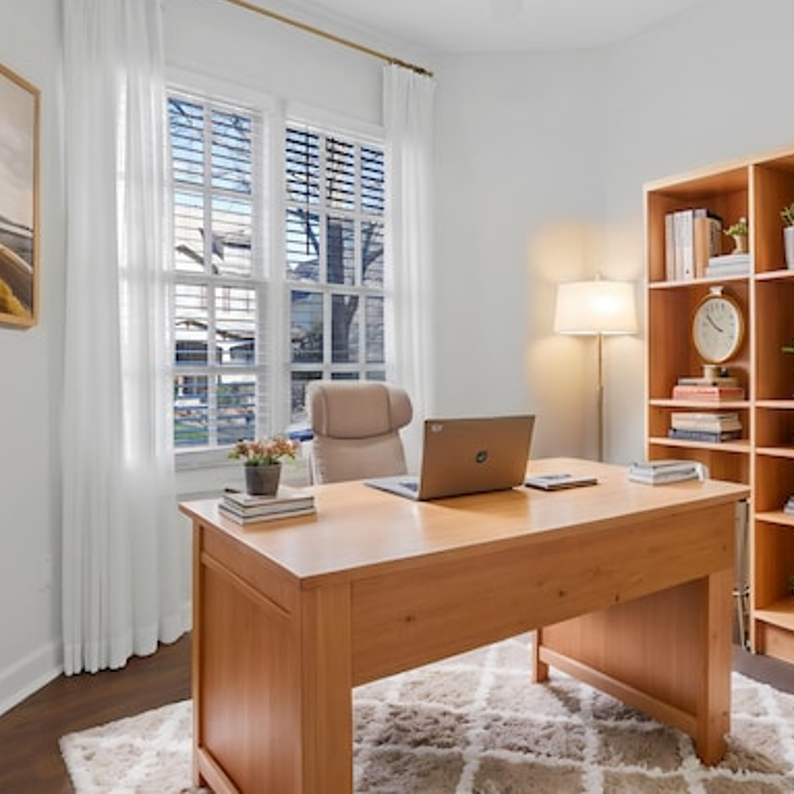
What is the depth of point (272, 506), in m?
1.70
